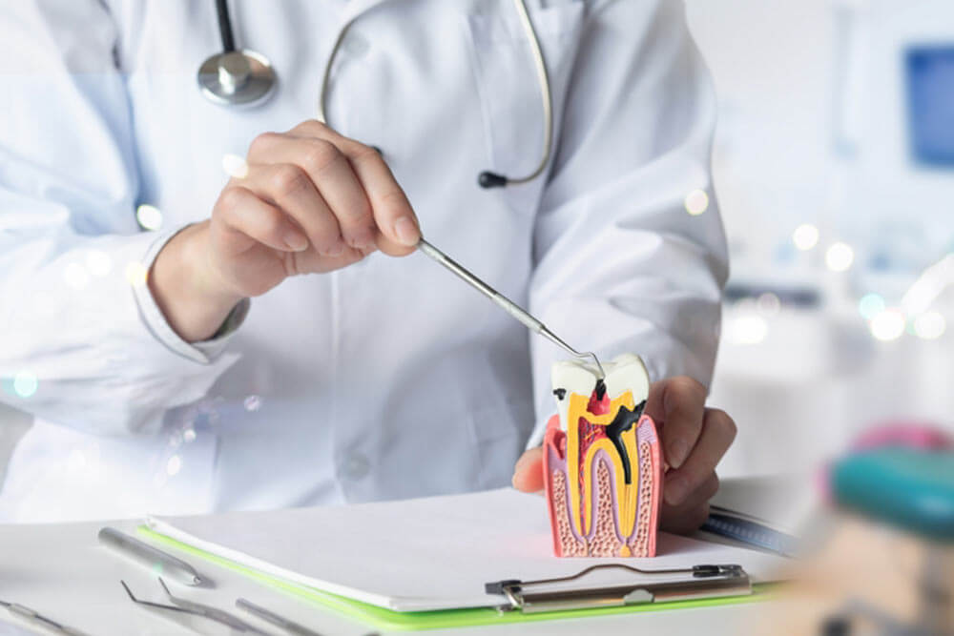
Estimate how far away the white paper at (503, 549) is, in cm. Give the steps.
Opposite edges: (149, 521), (778, 561)
Physical size ≈ 28.8 cm
Size in pixels = sqrt((778 - 149)^2 + (561 - 521)^2) = 630 px
Focal length ≈ 2130 px
Distance from the camera = focal length * physical size / size in pixels = 2130 * 28.8 / 630 = 97.4 cm
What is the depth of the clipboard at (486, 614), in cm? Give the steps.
Opposite edges: (136, 530), (760, 590)
Physical size ≈ 26.4 cm
Size in pixels = sqrt((760 - 136)^2 + (590 - 530)^2) = 627 px
Distance from the camera = focal length * physical size / size in pixels = 2130 * 26.4 / 627 = 89.7 cm
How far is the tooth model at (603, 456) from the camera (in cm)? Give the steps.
Opposite edges: (616, 357), (616, 557)
Physical size ≈ 9.3 cm
Size in pixels = 557 - 357 = 200 px
Distance from the camera = focal length * physical size / size in pixels = 2130 * 9.3 / 200 = 99.0 cm
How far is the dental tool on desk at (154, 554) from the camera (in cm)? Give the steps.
Opposite edges: (99, 530), (209, 585)
Physical size ≈ 5.6 cm
Size in pixels = sqrt((209 - 99)^2 + (585 - 530)^2) = 123 px
Distance from the camera = focal length * physical size / size in pixels = 2130 * 5.6 / 123 = 97.0 cm
